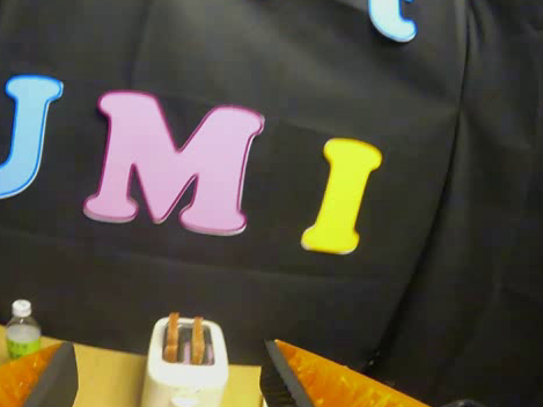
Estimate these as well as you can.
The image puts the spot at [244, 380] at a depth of 0.69 m.
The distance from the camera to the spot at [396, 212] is 0.95 m.
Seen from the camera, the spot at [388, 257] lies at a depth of 0.97 m.
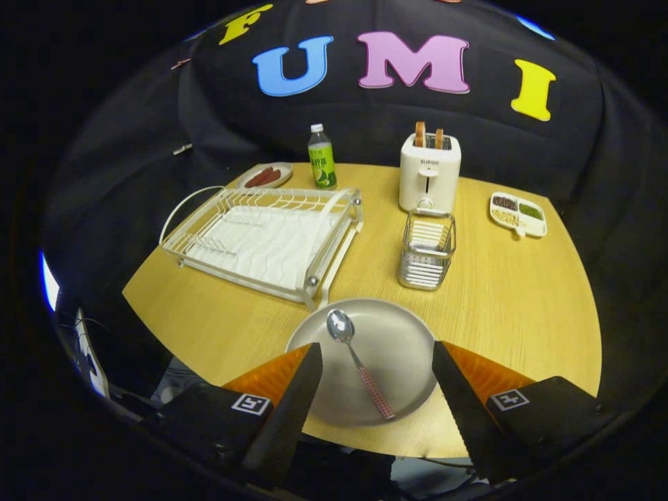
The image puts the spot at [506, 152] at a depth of 0.52 m.
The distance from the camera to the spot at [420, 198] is 0.42 m.
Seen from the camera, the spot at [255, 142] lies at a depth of 0.82 m.
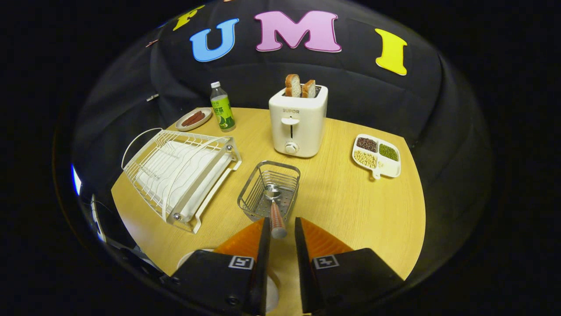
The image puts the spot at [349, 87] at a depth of 0.45 m.
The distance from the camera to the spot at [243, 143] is 0.42 m.
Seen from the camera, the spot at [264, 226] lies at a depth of 0.12 m.
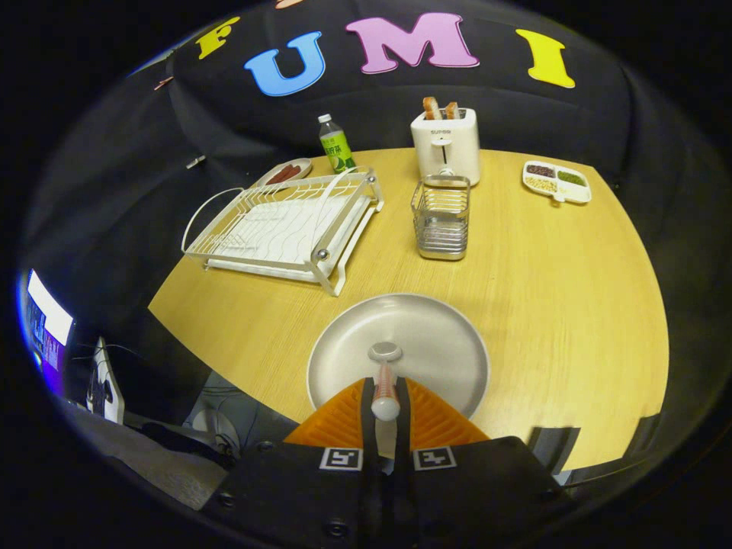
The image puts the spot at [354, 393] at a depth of 0.12 m.
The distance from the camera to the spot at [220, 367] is 0.33 m.
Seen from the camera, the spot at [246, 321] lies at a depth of 0.38 m.
